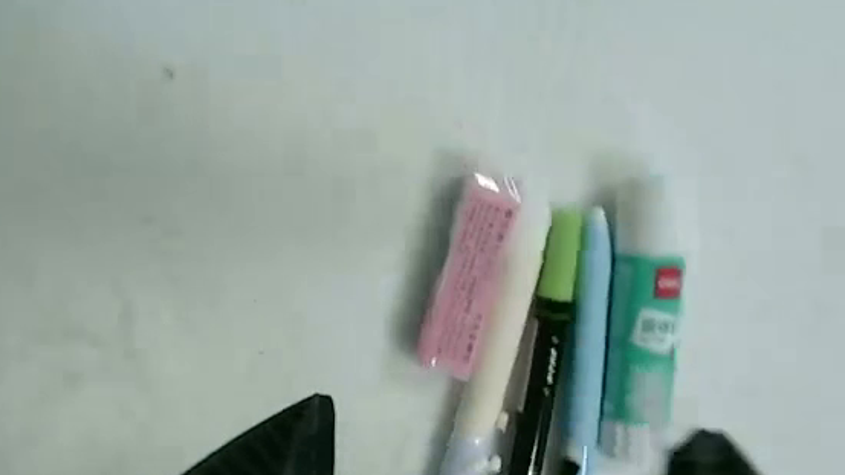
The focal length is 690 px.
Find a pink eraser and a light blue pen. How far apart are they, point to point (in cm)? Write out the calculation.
Pink eraser: at (466, 277), depth ≈ 21.7 cm
Light blue pen: at (573, 446), depth ≈ 22.5 cm
Difference across the image ≈ 6.5 cm
Depth difference = 22.5 - 21.7 = 0.8 cm
Distance = sqrt(difference across the image^2 + depth difference^2) = sqrt(6.5^2 + 0.8^2) = 6.5 cm
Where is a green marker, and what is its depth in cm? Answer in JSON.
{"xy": [532, 446], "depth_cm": 22.4}
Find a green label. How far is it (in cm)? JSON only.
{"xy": [647, 341], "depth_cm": 21.4}
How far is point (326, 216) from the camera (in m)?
0.220
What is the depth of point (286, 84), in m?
0.216
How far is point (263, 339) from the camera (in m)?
0.222
